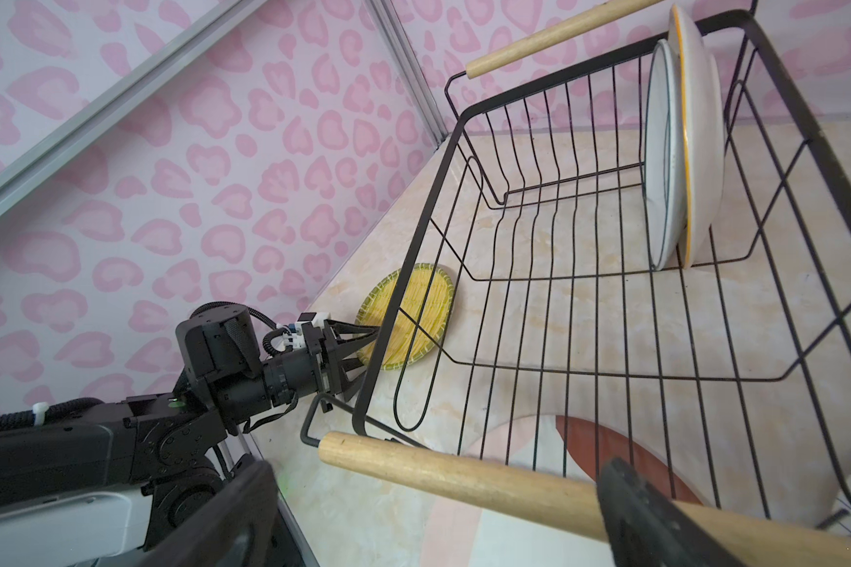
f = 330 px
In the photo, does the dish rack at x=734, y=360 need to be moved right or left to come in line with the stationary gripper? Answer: left
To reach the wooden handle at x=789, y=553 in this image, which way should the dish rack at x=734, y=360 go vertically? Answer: down
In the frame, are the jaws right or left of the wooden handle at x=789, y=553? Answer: left
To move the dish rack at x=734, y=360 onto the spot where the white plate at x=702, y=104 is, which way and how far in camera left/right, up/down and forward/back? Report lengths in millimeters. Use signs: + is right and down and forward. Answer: (-79, -182, -60)
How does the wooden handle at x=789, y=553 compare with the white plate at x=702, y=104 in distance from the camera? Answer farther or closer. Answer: closer
